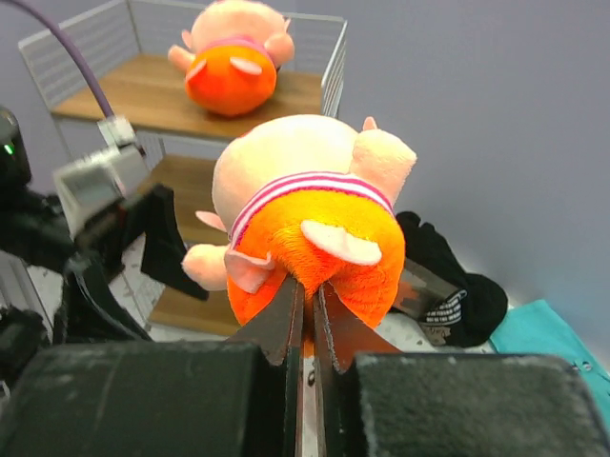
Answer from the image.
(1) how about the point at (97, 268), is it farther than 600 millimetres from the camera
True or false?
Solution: false
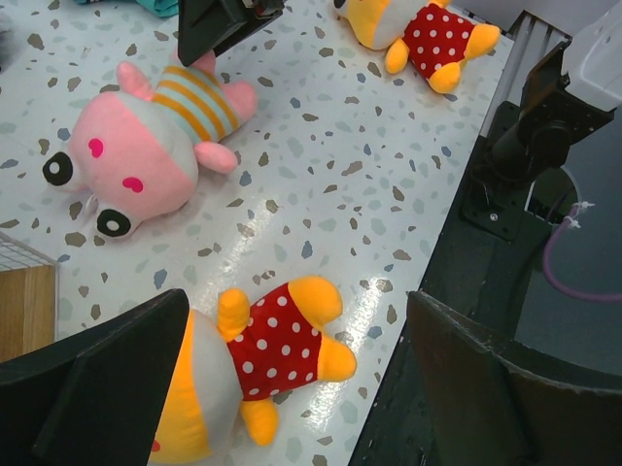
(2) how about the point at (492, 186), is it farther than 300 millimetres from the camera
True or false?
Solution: true
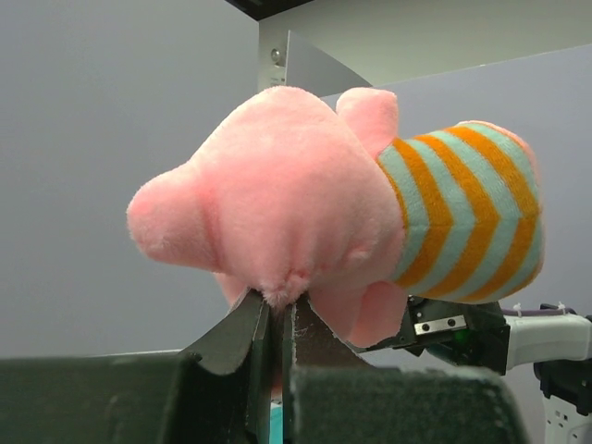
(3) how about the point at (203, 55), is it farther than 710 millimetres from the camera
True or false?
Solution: true
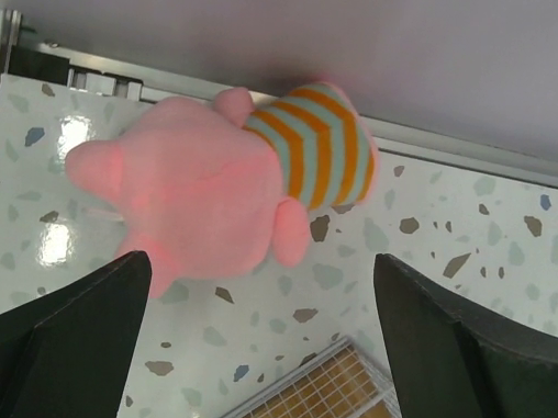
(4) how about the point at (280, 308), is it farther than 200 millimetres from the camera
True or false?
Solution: true
